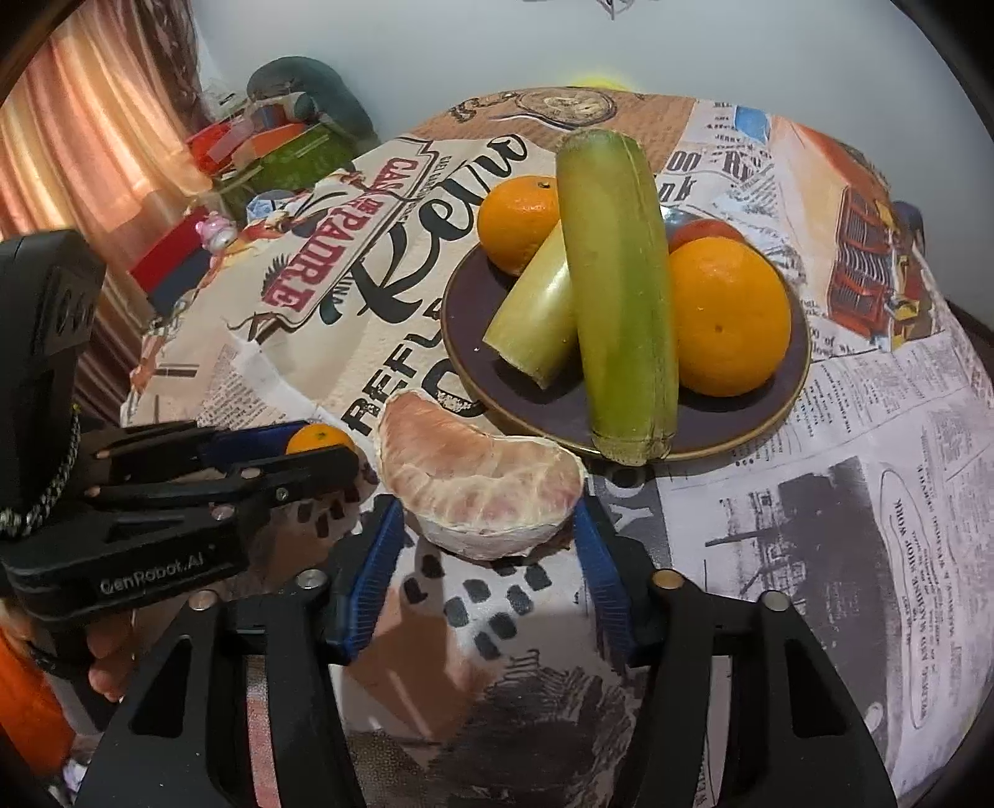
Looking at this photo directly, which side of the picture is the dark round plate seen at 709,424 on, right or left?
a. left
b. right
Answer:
b
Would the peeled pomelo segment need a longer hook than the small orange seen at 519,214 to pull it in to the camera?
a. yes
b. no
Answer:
b
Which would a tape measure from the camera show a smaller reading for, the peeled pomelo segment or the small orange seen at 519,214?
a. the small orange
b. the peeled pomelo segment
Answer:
b
